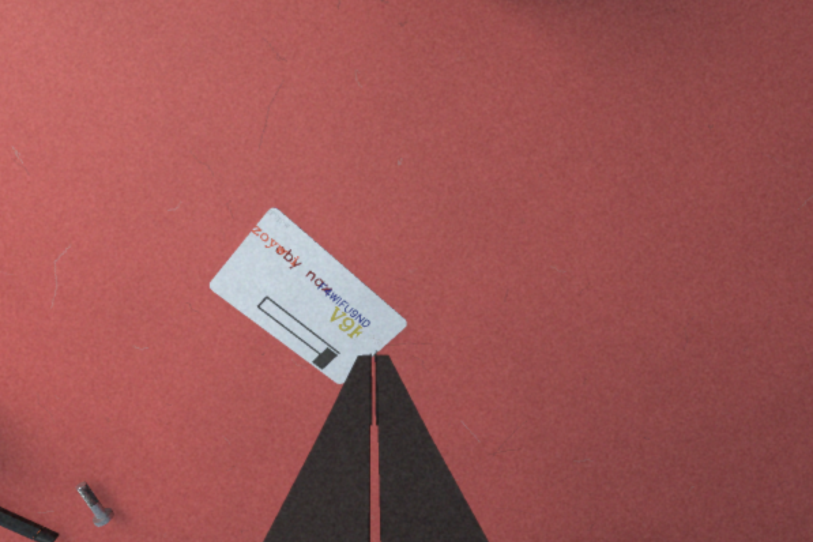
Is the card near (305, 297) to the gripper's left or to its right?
I'd say left.
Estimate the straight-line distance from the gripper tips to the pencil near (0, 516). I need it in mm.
It measures 300 mm.
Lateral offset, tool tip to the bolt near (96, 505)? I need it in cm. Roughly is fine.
I'd say 18 cm left.
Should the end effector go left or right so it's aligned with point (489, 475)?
Confirmed: right.
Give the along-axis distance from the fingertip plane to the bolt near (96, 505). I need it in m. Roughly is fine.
0.06 m or so.
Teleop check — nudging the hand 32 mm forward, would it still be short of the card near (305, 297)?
yes
